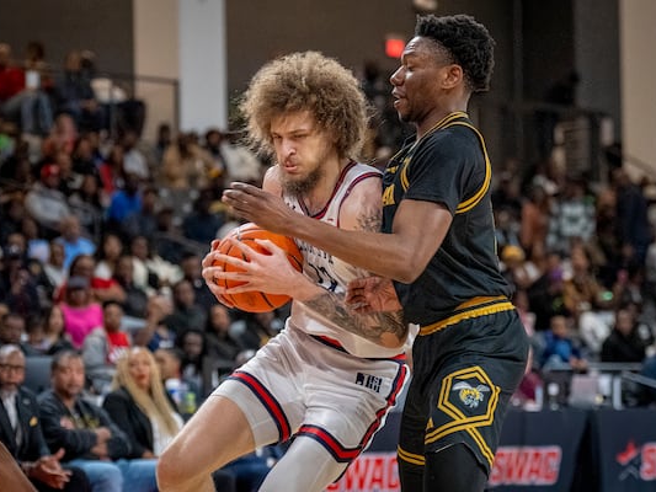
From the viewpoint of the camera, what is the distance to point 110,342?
37.1 ft

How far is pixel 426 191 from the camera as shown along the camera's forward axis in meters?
4.39

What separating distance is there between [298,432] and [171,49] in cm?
1415

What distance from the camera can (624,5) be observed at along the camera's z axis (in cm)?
2263

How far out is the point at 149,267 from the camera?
46.1ft

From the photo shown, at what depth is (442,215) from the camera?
437 cm

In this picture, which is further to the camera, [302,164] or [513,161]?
[513,161]

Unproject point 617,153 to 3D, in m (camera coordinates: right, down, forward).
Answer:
(4.75, -1.52, 21.90)

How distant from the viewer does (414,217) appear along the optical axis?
4355 millimetres

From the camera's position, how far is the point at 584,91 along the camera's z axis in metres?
22.6

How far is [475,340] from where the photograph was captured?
15.2ft

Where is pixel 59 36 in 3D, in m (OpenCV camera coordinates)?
(-3.89, -3.04, 19.35)

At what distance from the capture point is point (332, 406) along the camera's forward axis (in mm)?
4852

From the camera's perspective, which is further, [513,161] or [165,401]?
[513,161]

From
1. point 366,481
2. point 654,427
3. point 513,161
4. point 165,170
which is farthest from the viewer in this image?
point 513,161

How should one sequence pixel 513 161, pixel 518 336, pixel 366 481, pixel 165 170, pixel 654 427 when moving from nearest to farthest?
pixel 518 336, pixel 366 481, pixel 654 427, pixel 165 170, pixel 513 161

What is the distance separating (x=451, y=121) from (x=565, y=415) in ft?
20.9

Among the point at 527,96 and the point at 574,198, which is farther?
the point at 527,96

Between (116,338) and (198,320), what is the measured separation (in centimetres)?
133

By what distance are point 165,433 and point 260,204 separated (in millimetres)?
5448

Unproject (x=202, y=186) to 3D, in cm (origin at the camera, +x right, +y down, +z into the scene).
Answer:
(-155, -74, 1644)

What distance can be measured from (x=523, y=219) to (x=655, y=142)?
5.56 meters

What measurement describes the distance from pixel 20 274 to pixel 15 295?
15.5 inches
